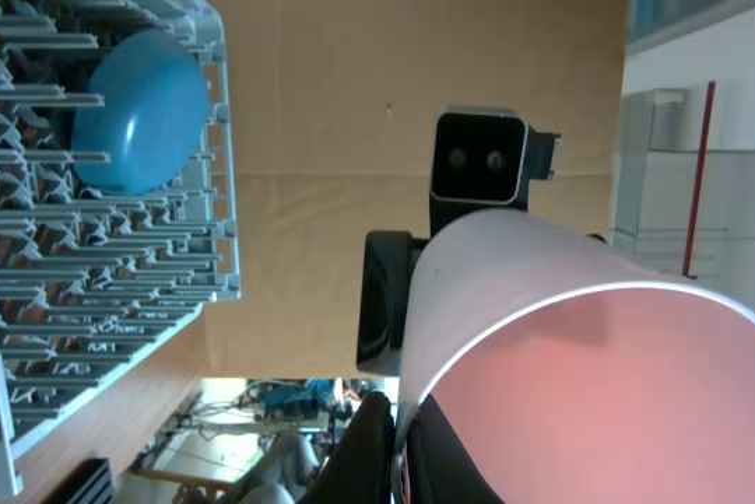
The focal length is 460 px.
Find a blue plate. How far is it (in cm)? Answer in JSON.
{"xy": [146, 126], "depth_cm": 47.9}
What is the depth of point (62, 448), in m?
0.503
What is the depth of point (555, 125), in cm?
80.0
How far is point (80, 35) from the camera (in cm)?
40.7
